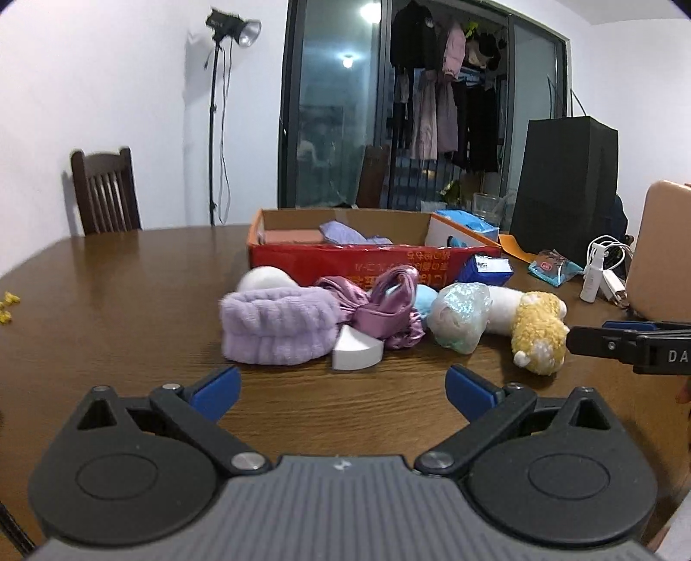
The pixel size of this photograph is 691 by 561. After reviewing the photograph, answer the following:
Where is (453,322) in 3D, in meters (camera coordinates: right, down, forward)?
(0.095, 0.030, 0.271)

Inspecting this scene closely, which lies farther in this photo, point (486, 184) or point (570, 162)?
point (486, 184)

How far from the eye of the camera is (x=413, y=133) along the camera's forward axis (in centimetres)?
301.0

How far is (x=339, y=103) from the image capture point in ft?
6.085

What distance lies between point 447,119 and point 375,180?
182.0 centimetres

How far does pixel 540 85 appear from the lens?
74.13 inches

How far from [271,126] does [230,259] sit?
1542mm

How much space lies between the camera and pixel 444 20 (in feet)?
6.507

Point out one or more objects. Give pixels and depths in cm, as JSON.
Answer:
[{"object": "red cardboard box", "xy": [372, 261], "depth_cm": 35.4}, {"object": "yellow plush toy", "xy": [538, 330], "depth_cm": 24.7}]

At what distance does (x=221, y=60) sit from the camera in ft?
4.540

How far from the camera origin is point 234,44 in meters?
1.389

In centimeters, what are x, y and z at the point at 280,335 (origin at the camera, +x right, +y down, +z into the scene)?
(-5.1, 3.7, 25.0)

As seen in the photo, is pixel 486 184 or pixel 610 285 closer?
pixel 610 285

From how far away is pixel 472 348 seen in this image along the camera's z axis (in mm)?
281

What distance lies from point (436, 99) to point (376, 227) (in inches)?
118.39

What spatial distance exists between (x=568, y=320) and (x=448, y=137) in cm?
307.4

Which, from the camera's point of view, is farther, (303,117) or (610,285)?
(303,117)

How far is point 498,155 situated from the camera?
9.816 feet
